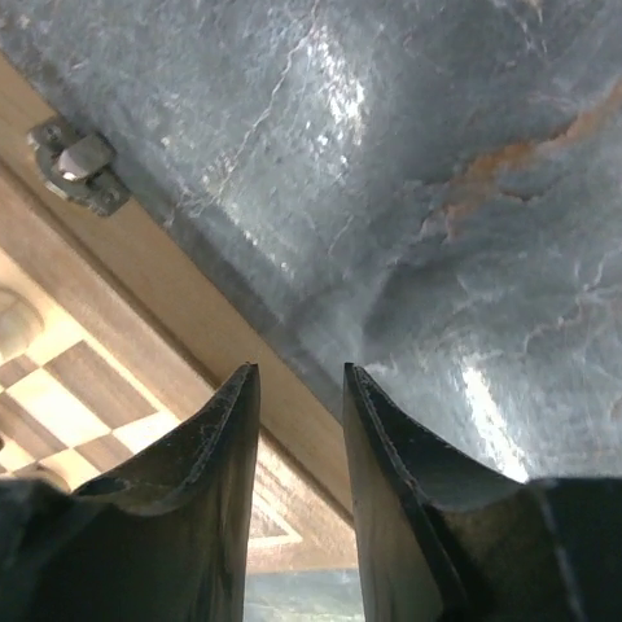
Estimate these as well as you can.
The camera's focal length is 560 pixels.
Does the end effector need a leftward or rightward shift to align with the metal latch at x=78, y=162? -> Left
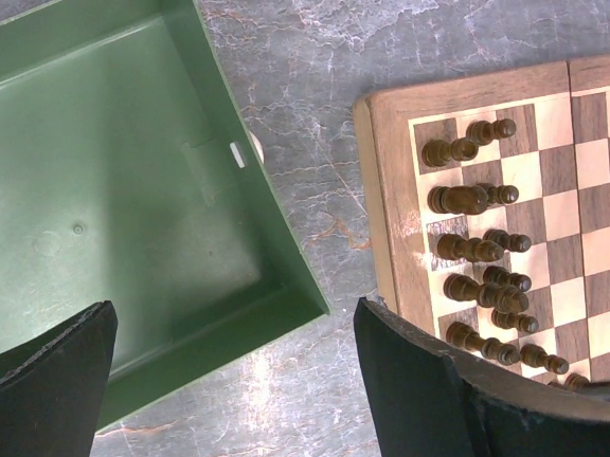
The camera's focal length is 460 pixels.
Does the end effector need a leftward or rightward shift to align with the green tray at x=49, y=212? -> Left
